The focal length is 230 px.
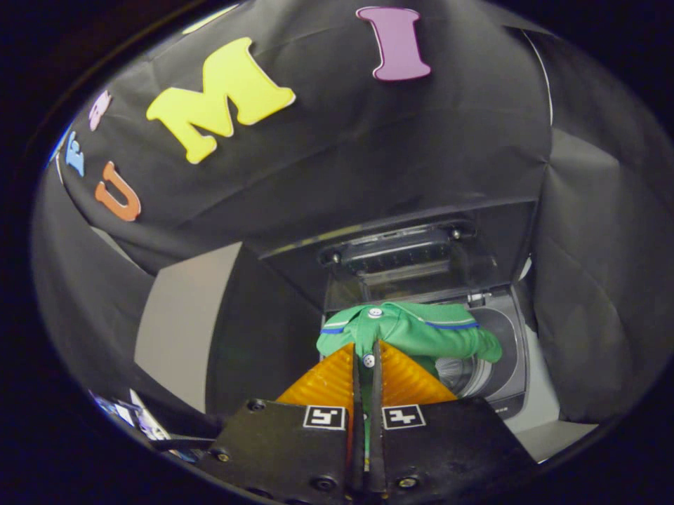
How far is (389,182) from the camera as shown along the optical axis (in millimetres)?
618

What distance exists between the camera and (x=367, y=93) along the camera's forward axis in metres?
0.38

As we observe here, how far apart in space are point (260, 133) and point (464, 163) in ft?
1.83

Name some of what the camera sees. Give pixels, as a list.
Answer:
- washing machine (510, 379)
- lid (405, 256)
- metal drum (465, 375)
- green shirt (405, 328)

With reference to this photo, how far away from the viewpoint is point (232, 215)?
699mm

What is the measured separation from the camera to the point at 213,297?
10.57 inches

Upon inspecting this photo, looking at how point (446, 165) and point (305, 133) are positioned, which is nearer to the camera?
point (305, 133)

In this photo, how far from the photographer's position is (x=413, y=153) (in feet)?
1.75

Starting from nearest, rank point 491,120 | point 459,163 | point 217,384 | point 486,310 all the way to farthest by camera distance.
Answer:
point 217,384 → point 486,310 → point 491,120 → point 459,163

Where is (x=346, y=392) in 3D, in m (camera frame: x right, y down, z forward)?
(0.002, 0.072, 0.083)

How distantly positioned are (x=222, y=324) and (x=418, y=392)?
25.5 cm

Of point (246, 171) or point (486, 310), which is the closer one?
point (486, 310)

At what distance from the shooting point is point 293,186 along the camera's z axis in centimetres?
61.8

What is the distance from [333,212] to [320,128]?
32.3 cm

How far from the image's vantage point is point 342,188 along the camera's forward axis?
25.10 inches

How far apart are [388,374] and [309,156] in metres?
0.57

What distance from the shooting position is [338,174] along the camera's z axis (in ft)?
1.94

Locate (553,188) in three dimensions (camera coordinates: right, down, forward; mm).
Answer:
(542, -199, 348)
